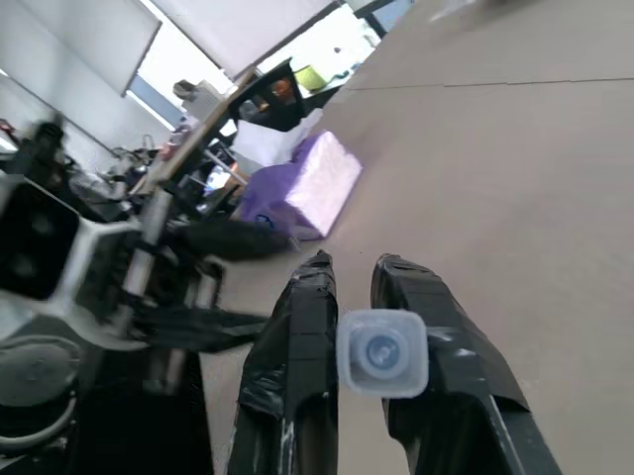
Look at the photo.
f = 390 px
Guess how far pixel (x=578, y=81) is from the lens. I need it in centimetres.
24.9 cm
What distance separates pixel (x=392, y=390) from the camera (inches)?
2.4 in
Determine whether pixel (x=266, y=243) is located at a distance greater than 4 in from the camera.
yes
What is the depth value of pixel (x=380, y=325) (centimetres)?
6.3 cm
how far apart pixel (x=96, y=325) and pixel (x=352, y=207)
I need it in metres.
0.239 m
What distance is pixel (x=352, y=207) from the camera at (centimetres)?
36.1 cm
